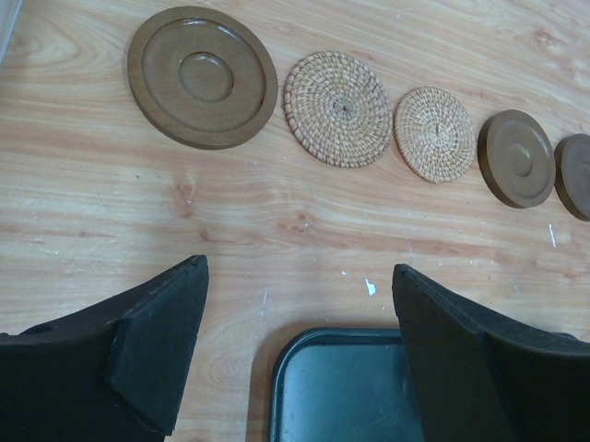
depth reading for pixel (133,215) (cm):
24
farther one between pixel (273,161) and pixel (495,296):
pixel (495,296)
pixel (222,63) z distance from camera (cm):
28
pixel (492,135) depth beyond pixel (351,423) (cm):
10
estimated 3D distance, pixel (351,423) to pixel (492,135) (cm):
31
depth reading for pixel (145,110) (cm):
25
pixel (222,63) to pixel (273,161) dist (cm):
8
